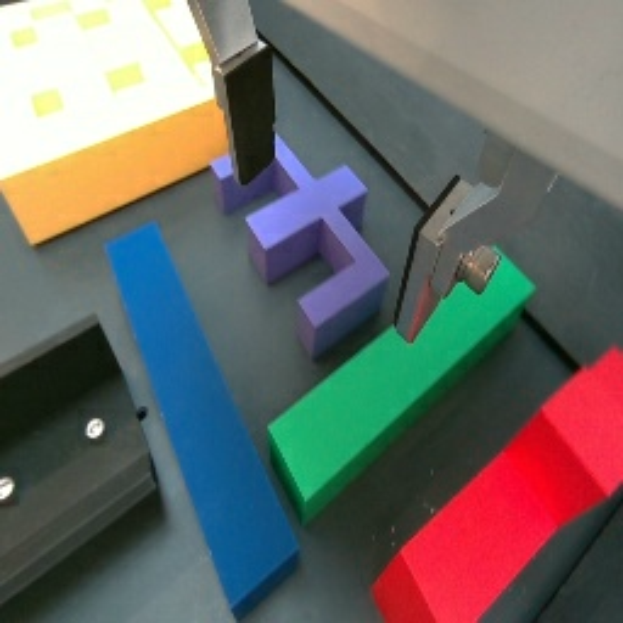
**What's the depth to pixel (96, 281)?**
About 29.7 cm

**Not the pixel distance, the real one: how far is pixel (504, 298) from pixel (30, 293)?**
About 34.9 cm

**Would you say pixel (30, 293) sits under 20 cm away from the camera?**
No

